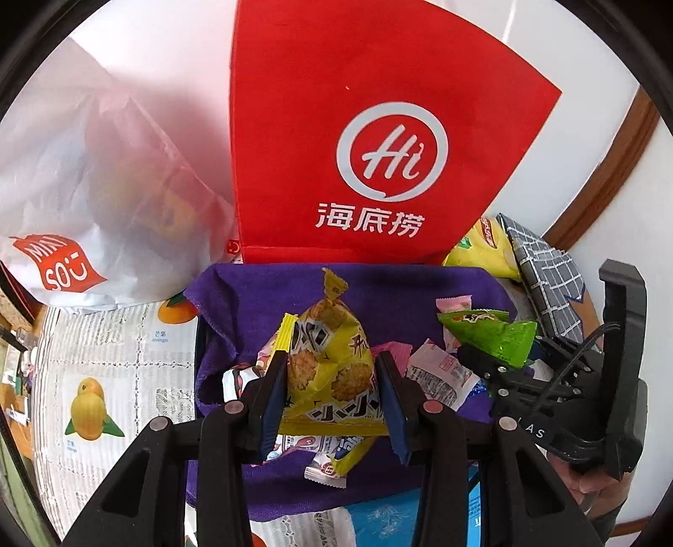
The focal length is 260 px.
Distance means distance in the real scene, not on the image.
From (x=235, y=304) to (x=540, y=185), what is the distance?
0.534 metres

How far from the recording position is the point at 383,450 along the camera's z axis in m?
0.190

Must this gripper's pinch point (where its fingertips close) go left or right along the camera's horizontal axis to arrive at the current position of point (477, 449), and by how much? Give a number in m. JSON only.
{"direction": "right", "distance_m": 0.046}

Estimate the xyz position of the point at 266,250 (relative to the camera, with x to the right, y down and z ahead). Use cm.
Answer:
(-6.1, -3.9, 22.9)

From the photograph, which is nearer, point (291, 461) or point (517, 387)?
point (517, 387)

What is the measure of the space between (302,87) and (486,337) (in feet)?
0.690

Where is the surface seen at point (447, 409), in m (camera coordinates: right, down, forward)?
(0.038, 0.038, 0.072)

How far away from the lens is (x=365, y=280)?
0.265 meters

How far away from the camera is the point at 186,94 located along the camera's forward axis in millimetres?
158

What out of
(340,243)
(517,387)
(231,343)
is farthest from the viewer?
(340,243)

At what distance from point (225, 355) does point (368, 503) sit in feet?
0.525

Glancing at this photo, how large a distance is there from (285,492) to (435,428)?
0.499 feet

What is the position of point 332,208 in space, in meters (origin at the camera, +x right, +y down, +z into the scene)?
(0.001, -0.067, 0.198)

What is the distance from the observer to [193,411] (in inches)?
7.09

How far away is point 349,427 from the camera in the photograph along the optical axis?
0.339ft

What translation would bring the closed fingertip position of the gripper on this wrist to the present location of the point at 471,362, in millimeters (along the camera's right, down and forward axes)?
(108, 19, 44)

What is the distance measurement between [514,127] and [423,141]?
8.0 centimetres

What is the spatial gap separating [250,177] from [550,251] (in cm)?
58.5

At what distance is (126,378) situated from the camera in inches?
6.91

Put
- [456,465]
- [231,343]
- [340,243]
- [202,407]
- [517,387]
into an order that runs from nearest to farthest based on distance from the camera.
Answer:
[456,465], [517,387], [202,407], [231,343], [340,243]

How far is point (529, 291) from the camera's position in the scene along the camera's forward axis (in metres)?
0.326

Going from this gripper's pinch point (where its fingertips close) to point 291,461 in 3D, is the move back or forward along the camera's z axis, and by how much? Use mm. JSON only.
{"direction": "forward", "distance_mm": 43}

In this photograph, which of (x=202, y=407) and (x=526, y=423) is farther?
(x=202, y=407)

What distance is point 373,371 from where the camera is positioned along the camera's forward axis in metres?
0.105

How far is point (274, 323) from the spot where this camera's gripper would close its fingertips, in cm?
12.0

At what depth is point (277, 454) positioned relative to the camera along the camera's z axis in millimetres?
129

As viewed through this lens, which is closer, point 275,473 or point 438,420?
point 438,420
